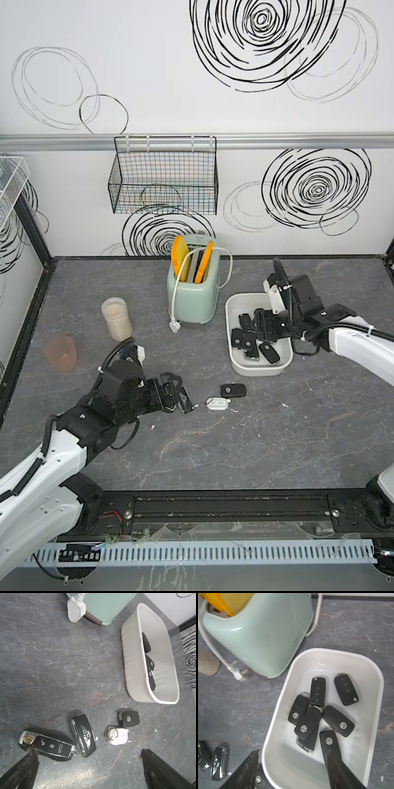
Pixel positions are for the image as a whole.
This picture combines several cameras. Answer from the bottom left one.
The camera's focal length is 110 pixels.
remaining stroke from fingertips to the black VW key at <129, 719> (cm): 13.2
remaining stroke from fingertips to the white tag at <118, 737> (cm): 9.9
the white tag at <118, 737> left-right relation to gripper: right
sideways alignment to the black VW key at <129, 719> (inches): right by 3.5
